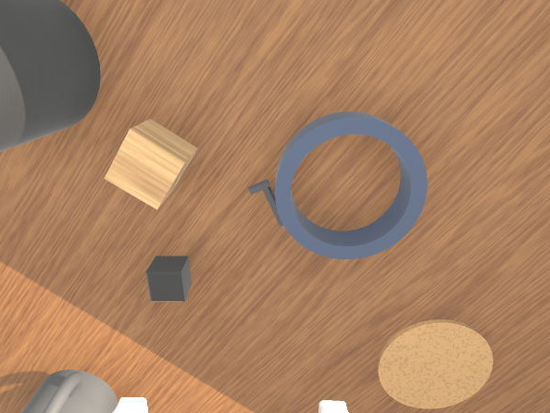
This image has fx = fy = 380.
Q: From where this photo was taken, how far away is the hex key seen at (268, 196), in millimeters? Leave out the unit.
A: 265
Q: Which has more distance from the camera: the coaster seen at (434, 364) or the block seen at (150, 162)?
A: coaster
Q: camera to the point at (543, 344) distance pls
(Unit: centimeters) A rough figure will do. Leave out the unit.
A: 31
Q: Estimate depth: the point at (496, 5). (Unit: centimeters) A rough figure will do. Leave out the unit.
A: 22
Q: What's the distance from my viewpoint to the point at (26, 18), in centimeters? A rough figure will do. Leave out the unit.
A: 18
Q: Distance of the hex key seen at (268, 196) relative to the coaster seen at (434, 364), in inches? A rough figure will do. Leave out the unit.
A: 8
